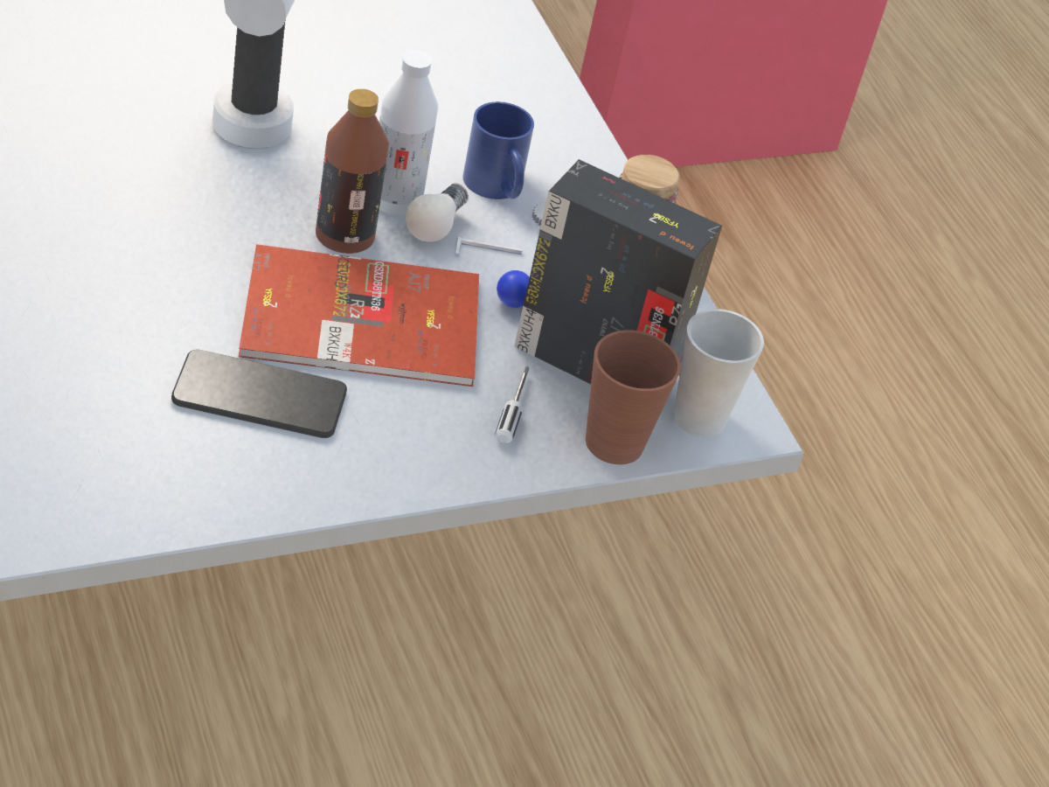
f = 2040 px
the bulb seen at [435, 212] camera depth (meters) ... 2.13
the mug seen at [498, 150] depth estimate (meters) ... 2.19
the bottle seen at [407, 132] z-depth (meters) ... 2.11
pixel [900, 778]-the screwdriver seen at [510, 414] closer to camera ... screwdriver seen at [510, 414]
pixel [178, 401] camera range (meters) ... 1.92
camera range to pixel [75, 171] (meters) ... 2.15
